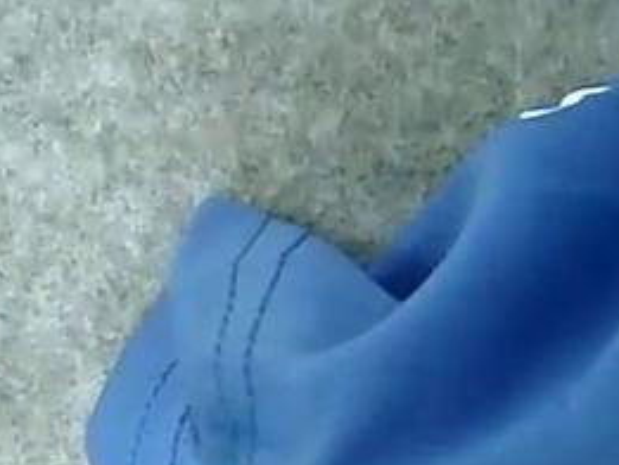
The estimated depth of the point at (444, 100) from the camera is 17.2 centimetres.
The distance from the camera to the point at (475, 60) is 17.2 centimetres.
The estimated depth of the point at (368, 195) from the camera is 17.3 centimetres.
